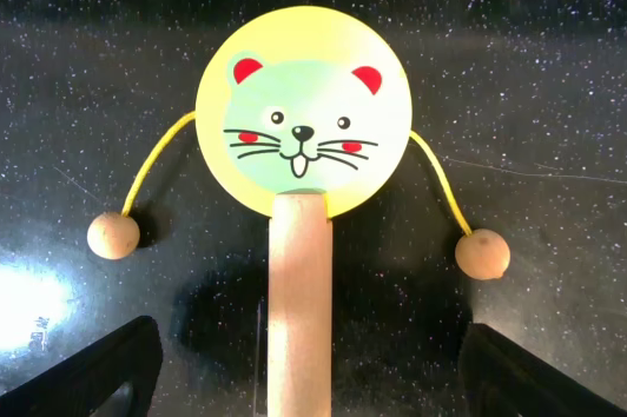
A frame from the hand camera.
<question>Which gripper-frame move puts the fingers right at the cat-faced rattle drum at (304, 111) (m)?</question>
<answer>Your fingertips get to the cat-faced rattle drum at (304, 111) if you move the hand 0.002 meters to the left, 0.054 meters up and 0.008 meters forward.</answer>
